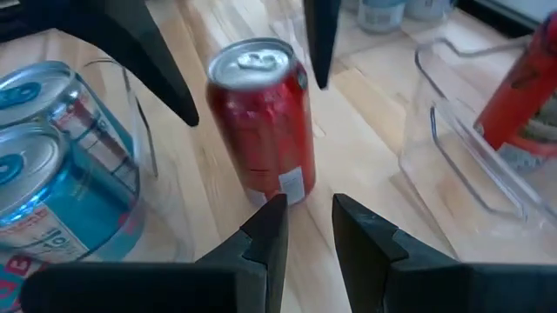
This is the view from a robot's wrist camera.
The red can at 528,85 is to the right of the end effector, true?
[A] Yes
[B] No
A

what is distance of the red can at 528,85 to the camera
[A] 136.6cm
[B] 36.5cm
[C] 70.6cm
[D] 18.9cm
D

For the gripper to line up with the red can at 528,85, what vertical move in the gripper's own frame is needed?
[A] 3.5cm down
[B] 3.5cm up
B

